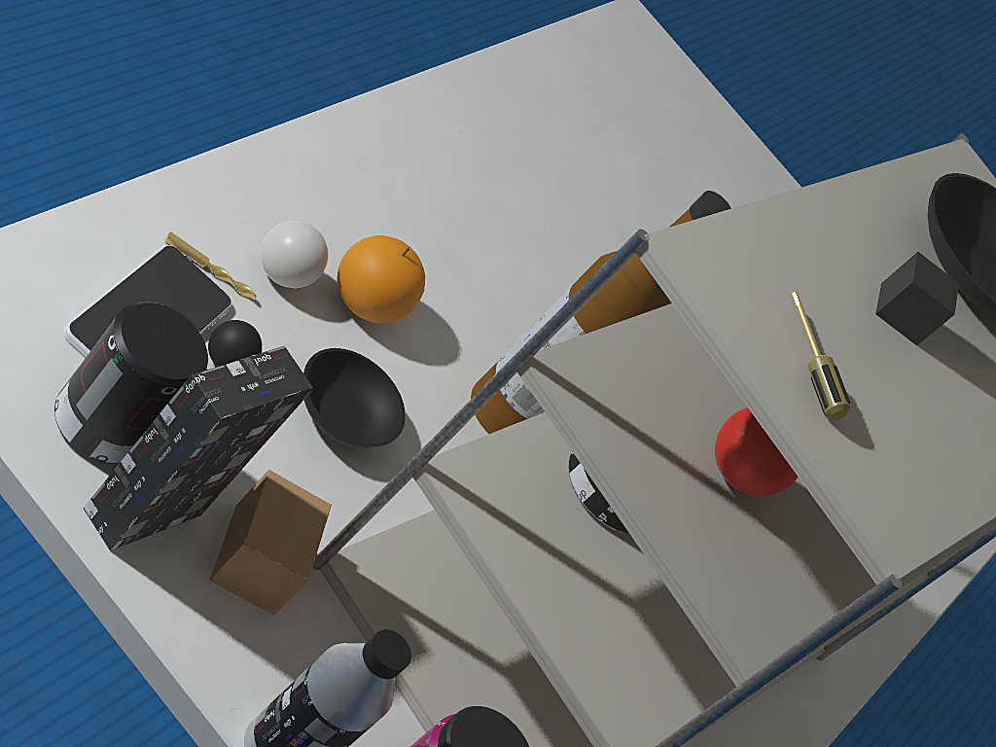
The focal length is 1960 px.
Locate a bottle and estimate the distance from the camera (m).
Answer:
(335, 695), 1.299 m

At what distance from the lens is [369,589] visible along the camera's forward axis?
1.505m

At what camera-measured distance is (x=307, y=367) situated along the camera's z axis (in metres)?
1.588

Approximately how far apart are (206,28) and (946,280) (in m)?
2.181

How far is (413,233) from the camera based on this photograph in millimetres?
1807

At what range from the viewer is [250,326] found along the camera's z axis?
1.556 meters

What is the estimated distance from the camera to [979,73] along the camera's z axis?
4983 mm

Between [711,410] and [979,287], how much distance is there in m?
0.208

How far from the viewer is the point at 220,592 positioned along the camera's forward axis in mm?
1439

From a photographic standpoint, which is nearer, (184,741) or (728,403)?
(728,403)

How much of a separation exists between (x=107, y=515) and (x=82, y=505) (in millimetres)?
29

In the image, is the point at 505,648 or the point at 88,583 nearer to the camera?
the point at 88,583

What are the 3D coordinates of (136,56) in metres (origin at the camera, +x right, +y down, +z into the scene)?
(-0.583, -0.511, 3.171)

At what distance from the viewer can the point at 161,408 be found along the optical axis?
1401 millimetres

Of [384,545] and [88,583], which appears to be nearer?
[88,583]

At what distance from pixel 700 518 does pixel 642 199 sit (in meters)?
0.772

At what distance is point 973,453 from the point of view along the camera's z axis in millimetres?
1317

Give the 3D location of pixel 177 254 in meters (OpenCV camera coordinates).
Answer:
(-0.262, -0.097, 1.604)
